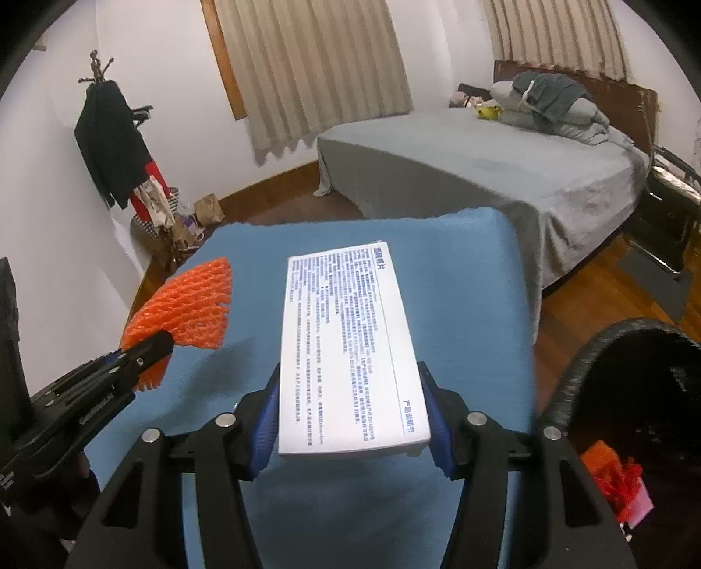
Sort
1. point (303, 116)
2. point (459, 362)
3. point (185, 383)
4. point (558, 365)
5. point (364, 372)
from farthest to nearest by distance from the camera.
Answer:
1. point (303, 116)
2. point (558, 365)
3. point (185, 383)
4. point (459, 362)
5. point (364, 372)

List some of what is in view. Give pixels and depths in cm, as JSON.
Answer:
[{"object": "stiff box", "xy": [345, 342], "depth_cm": 10.8}]

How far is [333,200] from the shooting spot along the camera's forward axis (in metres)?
1.865

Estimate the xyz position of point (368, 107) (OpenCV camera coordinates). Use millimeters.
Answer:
(159, -1802, 2075)

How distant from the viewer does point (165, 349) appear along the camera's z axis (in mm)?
150

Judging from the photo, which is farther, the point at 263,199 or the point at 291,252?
the point at 263,199

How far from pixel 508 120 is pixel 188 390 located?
2050 millimetres

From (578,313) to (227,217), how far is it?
256.7cm

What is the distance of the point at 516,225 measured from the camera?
0.568 metres

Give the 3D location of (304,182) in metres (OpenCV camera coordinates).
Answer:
(-0.437, -1.081, 2.333)

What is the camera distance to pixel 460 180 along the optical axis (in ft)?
2.278

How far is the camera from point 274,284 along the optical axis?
1.172ft

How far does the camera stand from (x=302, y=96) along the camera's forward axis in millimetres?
1802

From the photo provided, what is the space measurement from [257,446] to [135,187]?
163.4 centimetres

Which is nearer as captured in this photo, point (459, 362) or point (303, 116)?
point (459, 362)

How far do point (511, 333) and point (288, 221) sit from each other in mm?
1780

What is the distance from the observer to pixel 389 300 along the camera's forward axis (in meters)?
0.120

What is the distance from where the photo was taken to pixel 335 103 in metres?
1.960
